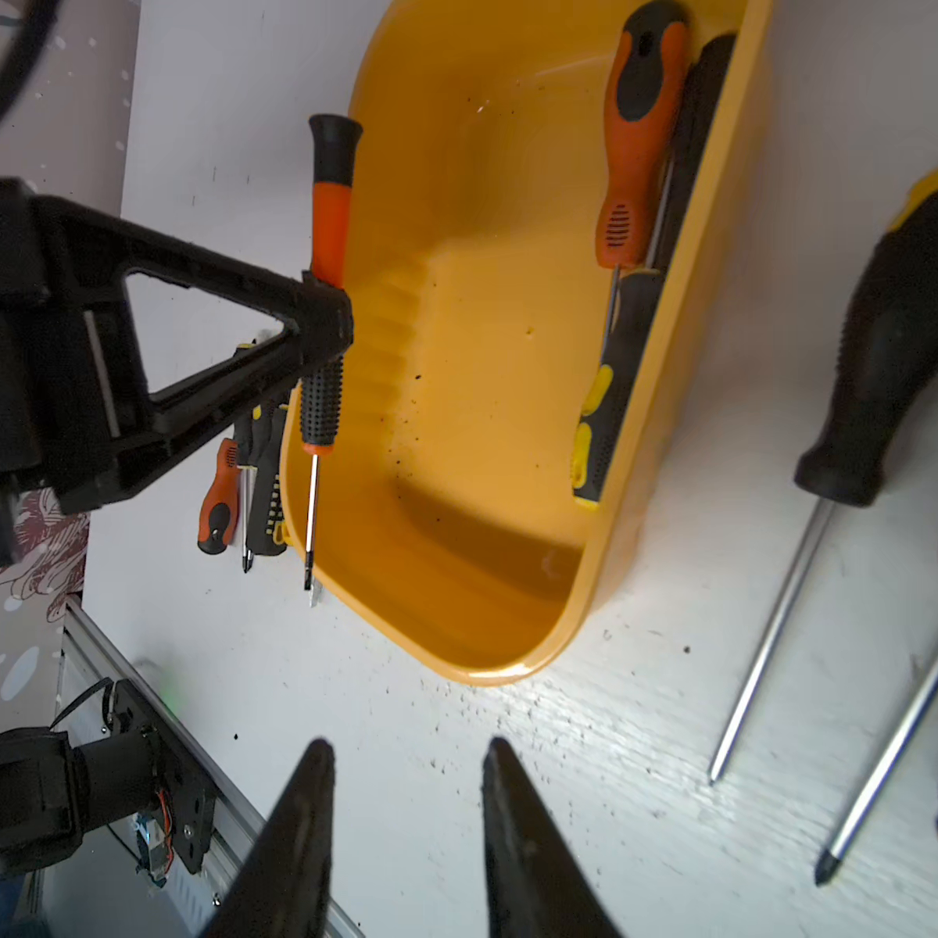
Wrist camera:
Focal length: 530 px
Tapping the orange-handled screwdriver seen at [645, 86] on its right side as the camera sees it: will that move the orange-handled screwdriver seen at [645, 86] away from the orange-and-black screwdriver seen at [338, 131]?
no

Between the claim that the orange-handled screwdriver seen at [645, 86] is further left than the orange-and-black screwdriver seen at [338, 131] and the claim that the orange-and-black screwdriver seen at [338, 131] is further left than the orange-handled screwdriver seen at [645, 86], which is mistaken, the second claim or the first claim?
the first claim

